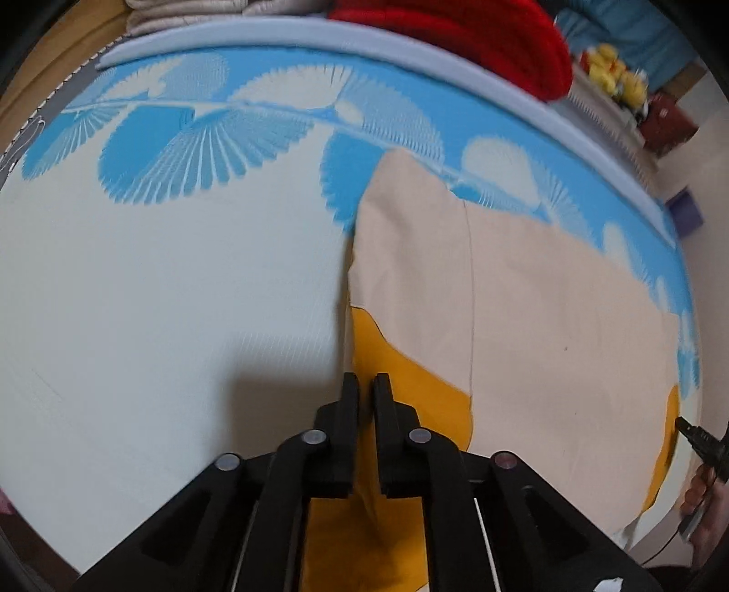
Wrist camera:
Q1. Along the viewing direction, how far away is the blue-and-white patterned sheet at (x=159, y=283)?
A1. Roughly 0.172 metres

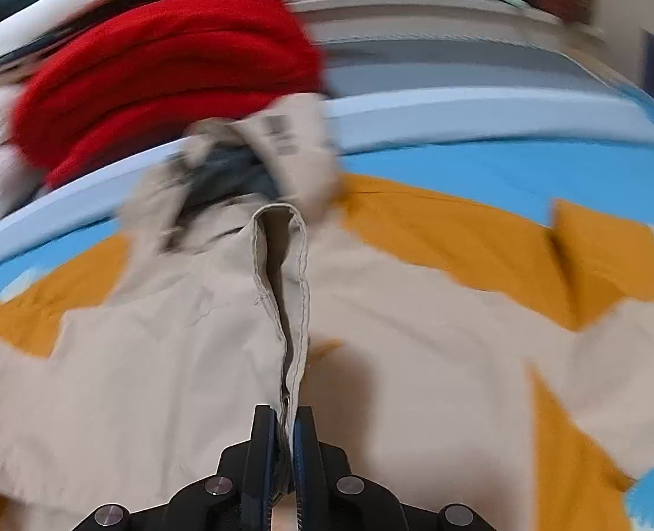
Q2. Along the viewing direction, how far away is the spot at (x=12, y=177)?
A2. Roughly 0.483 metres

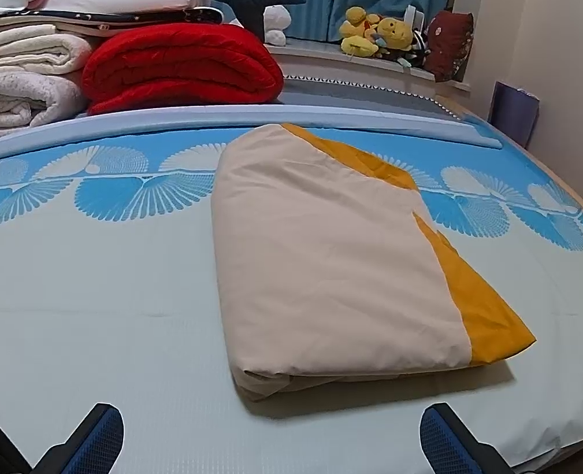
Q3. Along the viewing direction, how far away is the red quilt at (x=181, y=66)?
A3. Roughly 0.792 metres

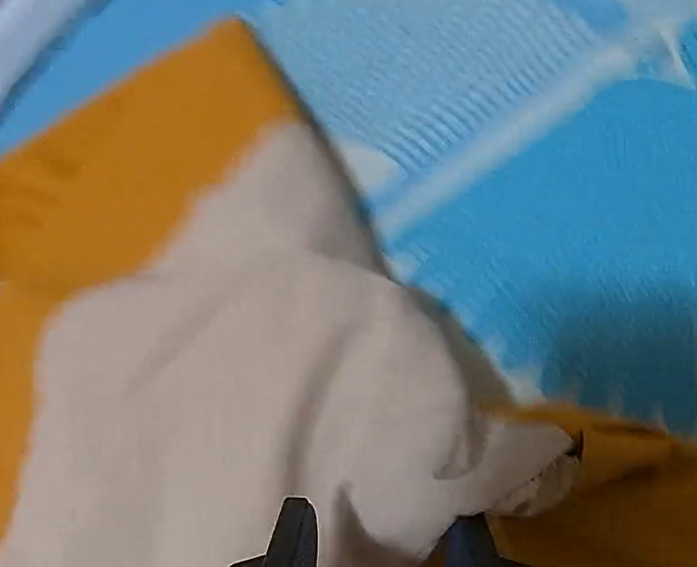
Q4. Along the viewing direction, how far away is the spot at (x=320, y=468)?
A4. Roughly 0.148 metres

